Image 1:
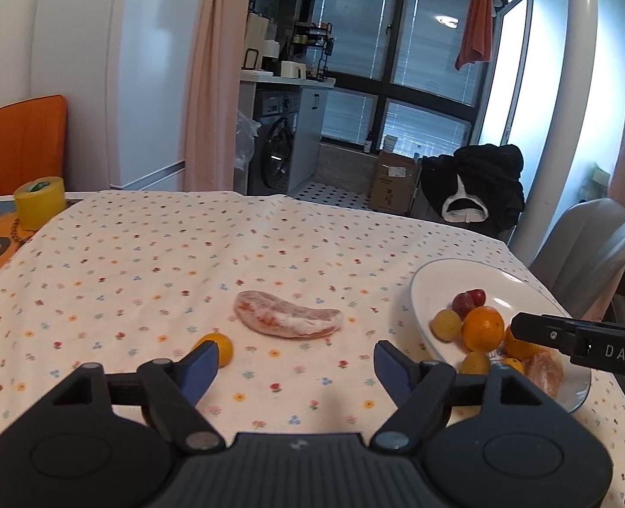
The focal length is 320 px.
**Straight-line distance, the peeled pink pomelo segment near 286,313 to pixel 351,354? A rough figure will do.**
Approximately 6 cm.

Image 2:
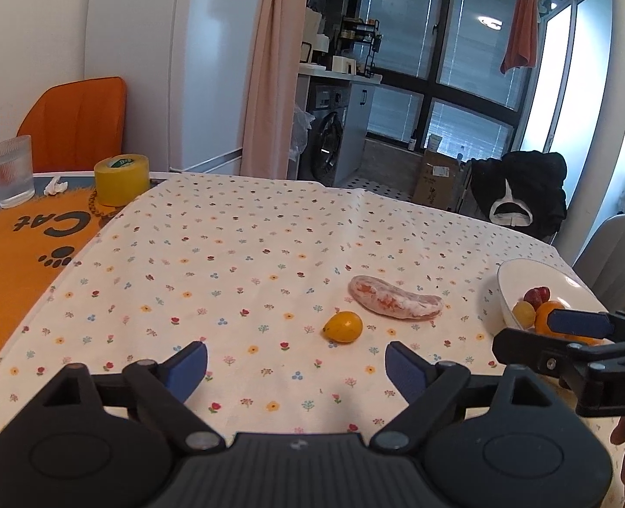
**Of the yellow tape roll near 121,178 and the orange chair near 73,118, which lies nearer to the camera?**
The yellow tape roll.

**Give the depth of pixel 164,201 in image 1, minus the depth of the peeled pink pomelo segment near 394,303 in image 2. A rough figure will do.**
16 cm.

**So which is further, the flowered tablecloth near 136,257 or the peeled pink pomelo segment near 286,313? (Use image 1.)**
The flowered tablecloth.

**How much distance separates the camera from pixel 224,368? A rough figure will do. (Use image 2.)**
Approximately 20 cm.

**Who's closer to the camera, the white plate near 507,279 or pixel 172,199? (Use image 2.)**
The white plate near 507,279.

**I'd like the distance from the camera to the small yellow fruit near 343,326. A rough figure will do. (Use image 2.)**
Approximately 23 cm.

